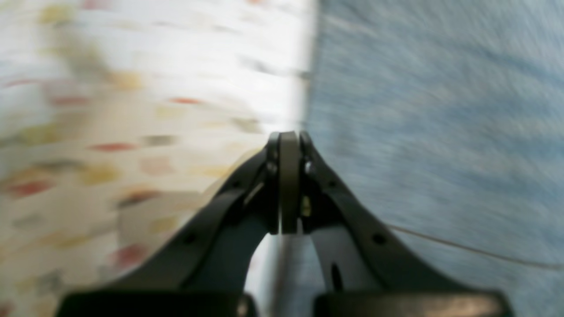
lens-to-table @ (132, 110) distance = 13.9 cm.
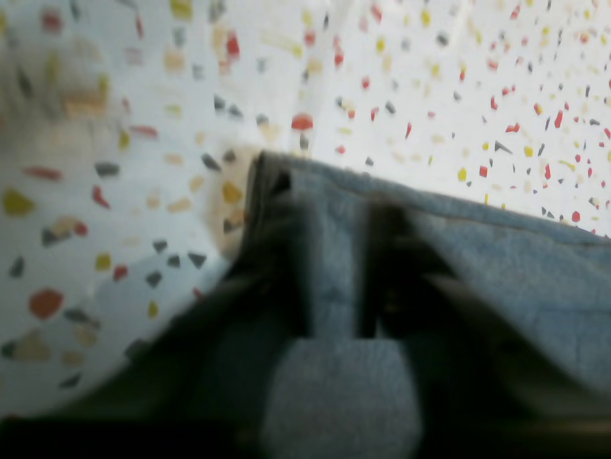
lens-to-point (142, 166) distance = 20.5 cm.
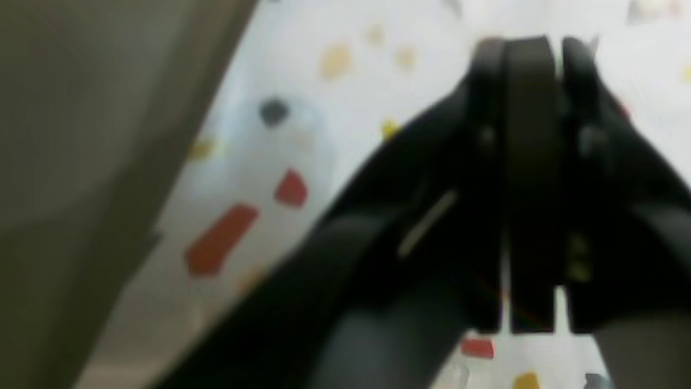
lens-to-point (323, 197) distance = 19.5 cm.
